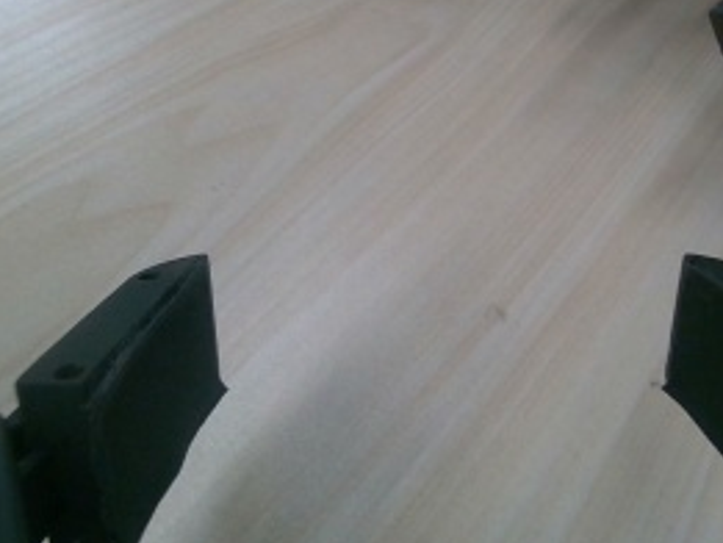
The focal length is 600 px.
Query: What's the distance from my viewpoint to the spot at (663,272) (cm)?
Result: 17.8 cm.
Query: Need to know the nearer one: the spot at (439,364) or the spot at (347,78).
Result: The spot at (439,364).
Query: What's the z-distance of the spot at (632,242) from the camera (cm)?
Result: 18.2 cm.
Query: i need the depth for the spot at (450,167)
(in cm)
Result: 18.8 cm.
Query: Find the real distance, not the image one, between the spot at (608,253) and the spot at (439,364). (in cm)
Result: 6.6 cm.
